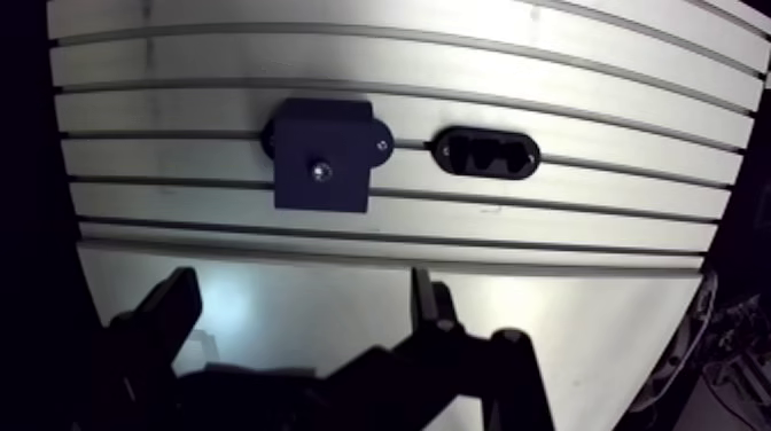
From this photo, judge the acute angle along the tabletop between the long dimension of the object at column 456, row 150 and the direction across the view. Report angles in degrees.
4°.
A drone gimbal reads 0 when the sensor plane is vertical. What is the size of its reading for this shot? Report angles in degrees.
64°.
